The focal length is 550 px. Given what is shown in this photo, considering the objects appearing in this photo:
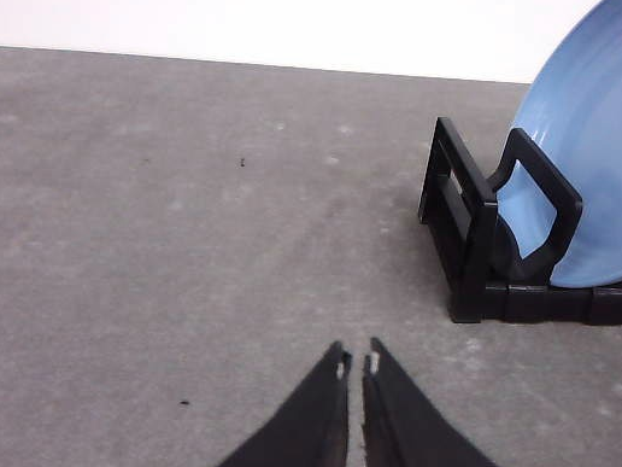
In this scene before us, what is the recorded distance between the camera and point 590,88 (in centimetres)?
36.6

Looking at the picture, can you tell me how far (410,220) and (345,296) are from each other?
0.107 m

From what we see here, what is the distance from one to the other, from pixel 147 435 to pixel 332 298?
124mm

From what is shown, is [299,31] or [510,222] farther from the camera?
[299,31]

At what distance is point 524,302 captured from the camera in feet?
1.004

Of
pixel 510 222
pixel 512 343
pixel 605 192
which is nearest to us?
pixel 512 343

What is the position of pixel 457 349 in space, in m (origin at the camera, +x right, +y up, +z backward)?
(0.079, -0.063, -0.293)

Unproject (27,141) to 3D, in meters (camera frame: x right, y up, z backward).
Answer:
(-0.233, 0.076, -0.476)

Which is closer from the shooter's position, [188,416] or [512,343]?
[188,416]

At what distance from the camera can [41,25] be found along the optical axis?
687 millimetres

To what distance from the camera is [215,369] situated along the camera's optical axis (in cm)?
27.4

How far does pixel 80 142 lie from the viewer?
479mm

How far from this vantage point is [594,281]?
27.5 centimetres

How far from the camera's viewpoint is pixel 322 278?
0.339 meters

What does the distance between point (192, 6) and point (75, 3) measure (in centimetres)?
13.5

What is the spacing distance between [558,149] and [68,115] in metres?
0.430

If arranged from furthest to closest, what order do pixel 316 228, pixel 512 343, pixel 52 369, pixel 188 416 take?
1. pixel 316 228
2. pixel 512 343
3. pixel 52 369
4. pixel 188 416

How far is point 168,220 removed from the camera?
0.387 meters

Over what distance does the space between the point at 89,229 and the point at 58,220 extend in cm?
2.5

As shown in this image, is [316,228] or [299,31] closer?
[316,228]

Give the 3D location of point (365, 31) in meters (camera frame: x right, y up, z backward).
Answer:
(0.069, 0.252, -0.680)

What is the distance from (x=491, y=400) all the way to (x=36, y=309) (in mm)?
240

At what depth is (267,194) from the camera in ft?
1.386
